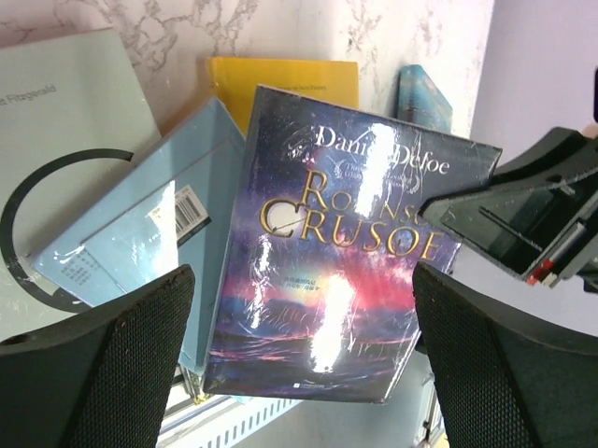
Prompt: Keeping the yellow book at (331, 81) visible while masking the light blue book at (163, 219), from which side of the image should a card slide in: left or right?
Response: left

Prompt: Does the light blue book at (163, 219) come after or before the image centre in a left-to-right scan?
Response: before

Prompt: A caption banner slides in from one edge of the photo. From which edge, top or bottom, must it come to cover the dark blue book at (316, 324) before the yellow book at (331, 81)?
Response: bottom

Prompt: If a banner gradually covered the image from the top down, which of the yellow book at (331, 81) or the dark blue book at (316, 324) would be hidden first?
Response: the yellow book

